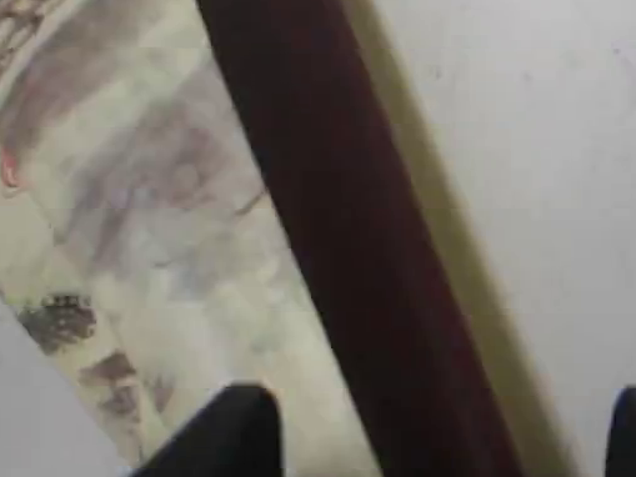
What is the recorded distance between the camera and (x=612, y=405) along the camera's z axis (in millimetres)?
125

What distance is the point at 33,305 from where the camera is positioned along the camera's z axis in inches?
8.64

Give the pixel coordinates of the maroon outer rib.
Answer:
[306, 134]

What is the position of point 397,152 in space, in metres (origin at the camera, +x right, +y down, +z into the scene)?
(0.011, -0.012, 0.152)

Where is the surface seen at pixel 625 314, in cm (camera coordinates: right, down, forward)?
(3.5, 0.9, 12.4)

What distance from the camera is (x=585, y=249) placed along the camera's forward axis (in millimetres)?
129

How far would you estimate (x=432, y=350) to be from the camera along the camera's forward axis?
0.134m

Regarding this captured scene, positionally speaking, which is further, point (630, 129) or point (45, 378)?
point (45, 378)

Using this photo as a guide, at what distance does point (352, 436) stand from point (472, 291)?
2.4 centimetres

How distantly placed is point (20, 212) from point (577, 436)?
5.32 inches

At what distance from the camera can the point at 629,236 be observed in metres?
0.125

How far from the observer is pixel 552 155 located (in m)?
0.134

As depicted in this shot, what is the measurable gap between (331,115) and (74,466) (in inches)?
3.87

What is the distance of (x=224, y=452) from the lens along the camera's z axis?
99mm

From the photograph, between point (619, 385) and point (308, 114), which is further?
point (308, 114)

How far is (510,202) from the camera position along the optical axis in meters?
0.138

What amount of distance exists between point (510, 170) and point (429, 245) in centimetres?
1.5
